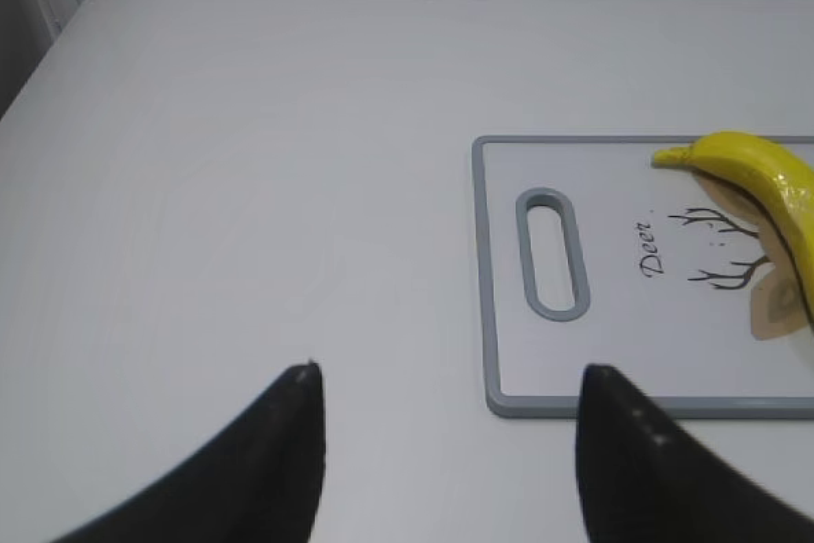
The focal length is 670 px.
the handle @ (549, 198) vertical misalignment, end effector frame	6.7 centimeters down
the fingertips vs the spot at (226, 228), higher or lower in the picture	Lower
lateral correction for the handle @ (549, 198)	Right
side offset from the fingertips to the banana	22.0 centimeters to the right
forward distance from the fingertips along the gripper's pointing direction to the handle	35.0 centimeters
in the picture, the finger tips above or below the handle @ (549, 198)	Below
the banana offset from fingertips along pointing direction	31.1 centimeters
